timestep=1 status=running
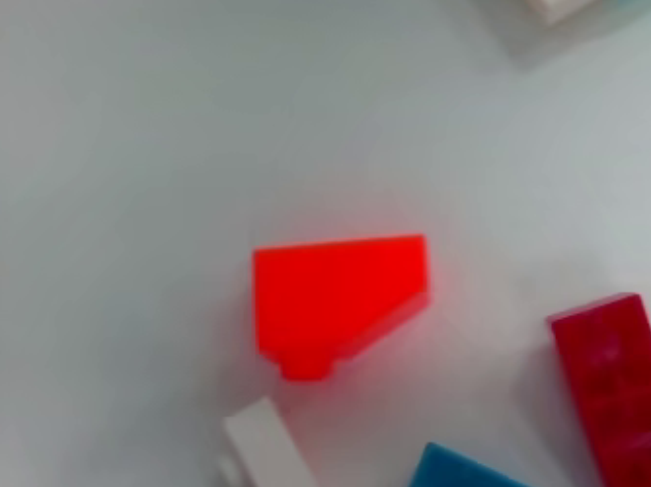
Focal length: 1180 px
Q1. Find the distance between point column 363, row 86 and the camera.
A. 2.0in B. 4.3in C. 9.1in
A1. C

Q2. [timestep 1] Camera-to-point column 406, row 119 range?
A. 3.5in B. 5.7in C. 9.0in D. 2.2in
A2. C

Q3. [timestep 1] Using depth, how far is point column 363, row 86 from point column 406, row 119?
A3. 0.4in

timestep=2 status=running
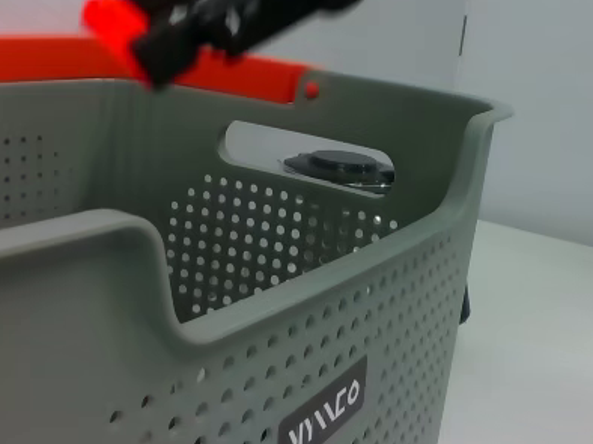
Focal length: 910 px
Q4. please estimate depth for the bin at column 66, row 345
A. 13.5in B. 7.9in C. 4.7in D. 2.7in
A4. B

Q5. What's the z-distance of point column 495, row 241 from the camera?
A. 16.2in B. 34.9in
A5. B

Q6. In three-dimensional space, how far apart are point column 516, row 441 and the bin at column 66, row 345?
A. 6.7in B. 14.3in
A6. B

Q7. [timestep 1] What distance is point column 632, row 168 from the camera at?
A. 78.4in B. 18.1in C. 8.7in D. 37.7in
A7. C

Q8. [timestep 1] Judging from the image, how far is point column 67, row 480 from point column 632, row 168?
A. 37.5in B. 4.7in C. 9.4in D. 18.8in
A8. B

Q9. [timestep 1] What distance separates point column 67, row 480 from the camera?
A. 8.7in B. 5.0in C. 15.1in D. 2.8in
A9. A

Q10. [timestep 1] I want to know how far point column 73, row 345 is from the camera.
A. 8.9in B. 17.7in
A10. A

